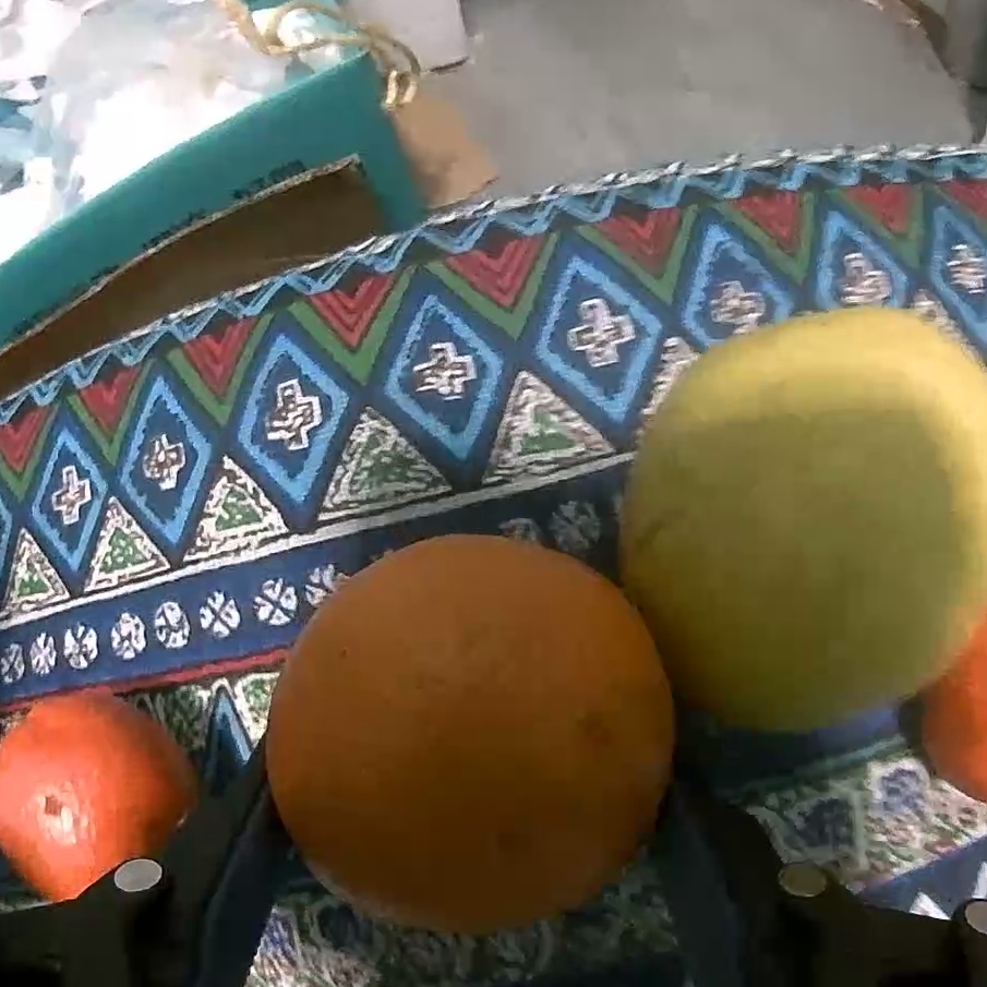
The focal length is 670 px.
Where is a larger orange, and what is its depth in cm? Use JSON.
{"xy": [470, 726], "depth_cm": 8.7}
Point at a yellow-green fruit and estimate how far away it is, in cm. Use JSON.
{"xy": [827, 484], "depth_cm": 8.3}
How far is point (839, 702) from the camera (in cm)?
9.3
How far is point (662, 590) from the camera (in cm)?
10.2
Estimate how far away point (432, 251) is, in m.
0.15
